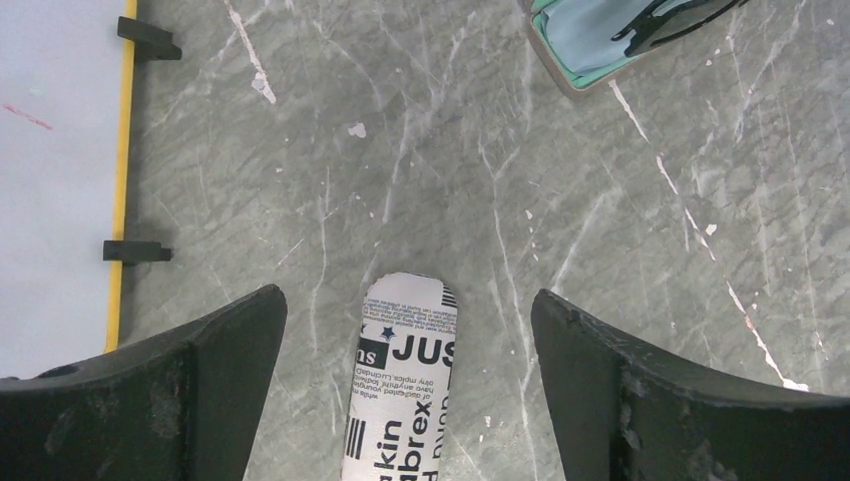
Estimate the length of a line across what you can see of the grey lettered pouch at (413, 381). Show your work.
True size ~ 5.9 cm
Edges: (353, 374), (448, 386)
Size in the image = sqrt((448 - 353)**2 + (386 - 374)**2) = 96 px
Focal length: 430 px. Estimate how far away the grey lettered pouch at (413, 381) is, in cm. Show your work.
Depth = focal length * true size / size in the image = 430 * 5.9 / 96 = 26.4 cm
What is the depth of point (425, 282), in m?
0.276
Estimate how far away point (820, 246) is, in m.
0.301
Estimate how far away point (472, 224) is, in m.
0.306
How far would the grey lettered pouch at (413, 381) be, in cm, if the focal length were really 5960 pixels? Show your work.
Depth = focal length * true size / size in the image = 5960 * 5.9 / 96 = 366.3 cm
